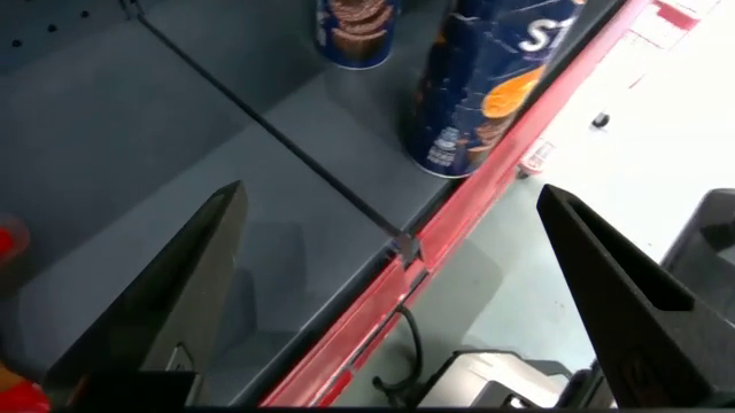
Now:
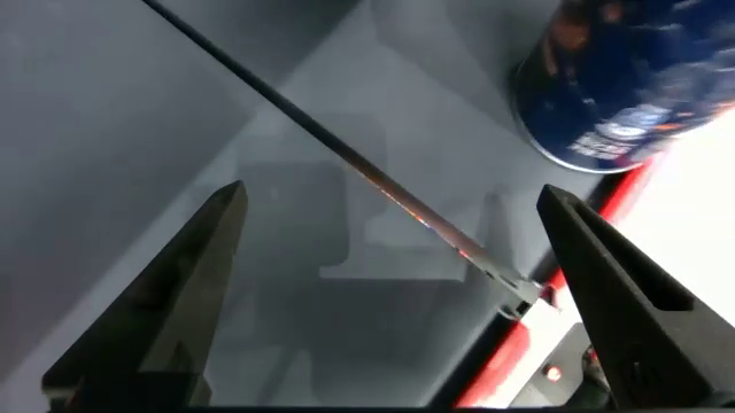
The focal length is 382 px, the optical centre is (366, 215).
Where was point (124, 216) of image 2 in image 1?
[149, 175]
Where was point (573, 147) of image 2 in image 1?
[428, 157]
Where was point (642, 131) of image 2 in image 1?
[453, 144]
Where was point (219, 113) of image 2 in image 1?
[222, 123]
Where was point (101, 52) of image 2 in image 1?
[146, 79]
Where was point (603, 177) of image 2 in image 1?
[448, 181]
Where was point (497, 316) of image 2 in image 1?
[383, 248]
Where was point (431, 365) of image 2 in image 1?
[341, 272]
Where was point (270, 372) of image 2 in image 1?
[238, 272]
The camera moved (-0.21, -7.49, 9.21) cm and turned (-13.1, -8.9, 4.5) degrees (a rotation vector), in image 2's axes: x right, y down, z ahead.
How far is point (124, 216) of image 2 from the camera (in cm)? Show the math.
Same point in image 1: (149, 175)
Lens distortion: small
With the camera's turn undone = (149, 175) rotated by (13.1, 8.9, -4.5) degrees = (208, 104)
Disparity in y = 104 - 216 = -112 px
Pixels from centre = 104 - 215 = -111 px
Depth = (focal length * move down - pixels from centre * move ahead) / disparity = (382 * (-7.49) - (-111) * 9.21) / (-112) = (-2861.18 - (-1022.31)) / (-112) = -1838.87 / (-112) = 16.4 cm
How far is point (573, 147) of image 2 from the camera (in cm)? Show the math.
Same point in image 1: (428, 157)
Lens distortion: small
With the camera's turn undone = (428, 157) rotated by (13.1, 8.9, -4.5) degrees = (489, 50)
Disparity in y = 50 - 147 = -97 px
Pixels from centre = 50 - 215 = -165 px
Depth = (focal length * move down - pixels from centre * move ahead) / disparity = (382 * (-7.49) - (-165) * 9.21) / (-97) = (-2861.18 - (-1519.65)) / (-97) = -1341.53 / (-97) = 13.8 cm
